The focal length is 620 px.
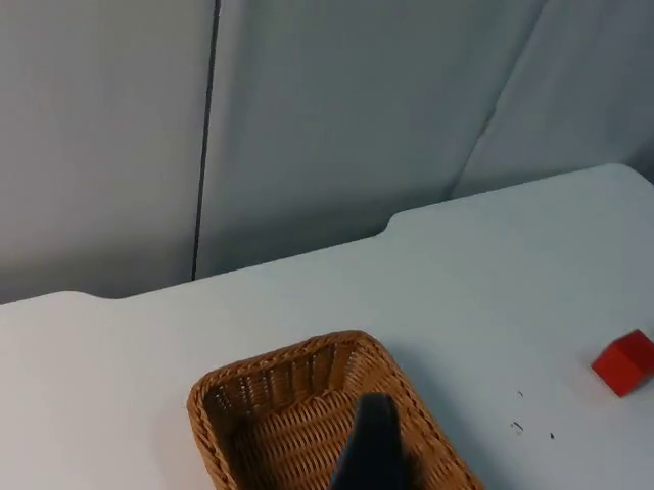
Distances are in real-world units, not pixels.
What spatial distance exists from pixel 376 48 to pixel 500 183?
0.412 meters

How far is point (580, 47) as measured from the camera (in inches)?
32.02

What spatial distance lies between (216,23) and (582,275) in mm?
580

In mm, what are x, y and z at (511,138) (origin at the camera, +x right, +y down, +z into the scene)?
(260, -169, 905)

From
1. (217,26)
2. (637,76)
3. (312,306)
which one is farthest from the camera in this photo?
(637,76)

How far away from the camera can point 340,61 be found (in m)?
0.645

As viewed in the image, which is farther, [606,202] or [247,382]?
[606,202]

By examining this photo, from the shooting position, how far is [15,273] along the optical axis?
667mm

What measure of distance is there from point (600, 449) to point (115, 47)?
1.996 feet

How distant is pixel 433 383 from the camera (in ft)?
2.217

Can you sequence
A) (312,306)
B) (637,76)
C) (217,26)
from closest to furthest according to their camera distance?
(217,26) < (312,306) < (637,76)

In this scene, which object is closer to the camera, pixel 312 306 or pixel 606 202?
pixel 312 306

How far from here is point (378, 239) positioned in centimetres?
81.9

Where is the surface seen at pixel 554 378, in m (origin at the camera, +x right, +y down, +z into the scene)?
(0.253, 0.139, 0.714)

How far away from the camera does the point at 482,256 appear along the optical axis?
0.837 m

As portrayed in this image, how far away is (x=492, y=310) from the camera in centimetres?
77.0

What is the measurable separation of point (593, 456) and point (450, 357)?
0.173 metres

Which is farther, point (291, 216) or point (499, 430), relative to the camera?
point (291, 216)

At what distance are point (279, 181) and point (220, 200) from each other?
74 mm

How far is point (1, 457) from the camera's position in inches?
21.06

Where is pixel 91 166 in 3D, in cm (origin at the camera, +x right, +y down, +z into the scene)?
(-23.0, -8.6, 60.6)

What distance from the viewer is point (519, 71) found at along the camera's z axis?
79.7 cm

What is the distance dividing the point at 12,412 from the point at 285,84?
0.400m
